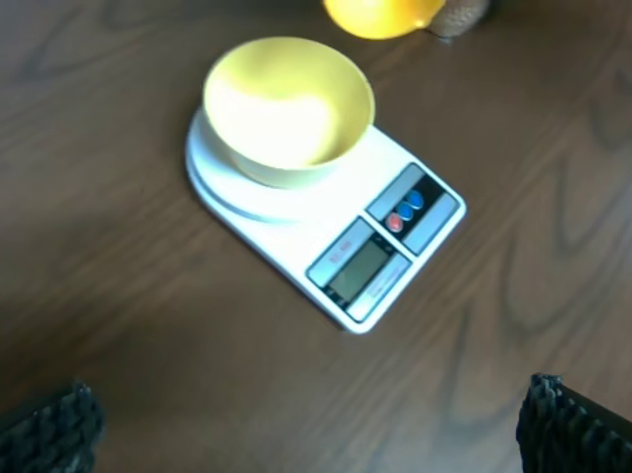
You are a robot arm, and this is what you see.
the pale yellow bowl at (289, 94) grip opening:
11.2 cm
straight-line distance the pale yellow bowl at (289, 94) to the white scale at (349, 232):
12.4 cm
